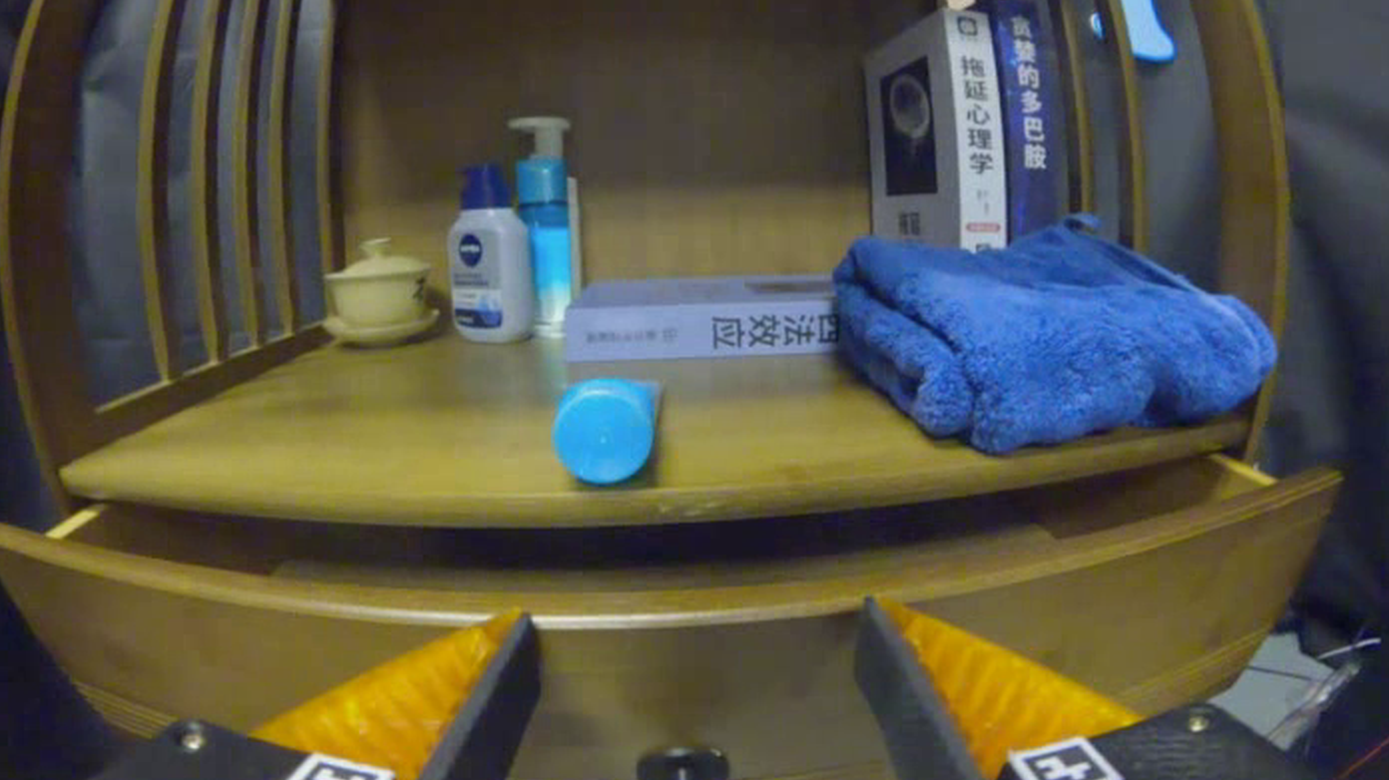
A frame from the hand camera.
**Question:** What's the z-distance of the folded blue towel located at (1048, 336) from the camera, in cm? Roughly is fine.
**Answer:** 21 cm.

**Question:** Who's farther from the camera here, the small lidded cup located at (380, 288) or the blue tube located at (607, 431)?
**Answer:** The small lidded cup.

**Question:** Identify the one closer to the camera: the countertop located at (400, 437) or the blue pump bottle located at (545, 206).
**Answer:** The countertop.

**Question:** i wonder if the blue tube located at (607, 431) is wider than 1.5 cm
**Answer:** Yep.

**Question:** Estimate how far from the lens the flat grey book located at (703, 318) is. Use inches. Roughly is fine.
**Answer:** 15 in.

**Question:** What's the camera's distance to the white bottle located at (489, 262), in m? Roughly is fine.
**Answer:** 0.43 m.

